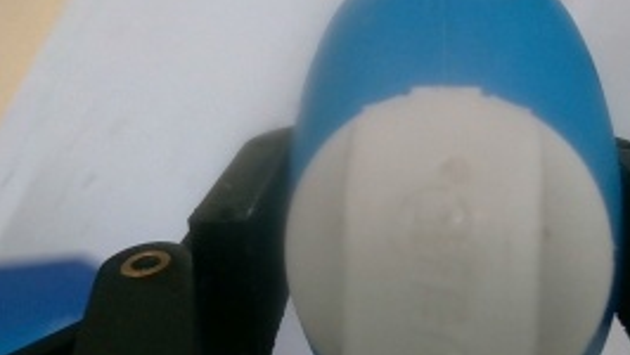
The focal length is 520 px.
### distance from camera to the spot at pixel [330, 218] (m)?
0.068 m

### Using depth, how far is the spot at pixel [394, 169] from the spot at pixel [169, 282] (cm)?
3.2 cm

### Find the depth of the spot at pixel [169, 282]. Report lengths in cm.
6.9 cm

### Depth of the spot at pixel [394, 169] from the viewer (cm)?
6.0 cm

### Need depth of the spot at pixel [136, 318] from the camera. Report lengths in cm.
6.4 cm

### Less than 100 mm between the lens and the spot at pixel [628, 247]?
Yes

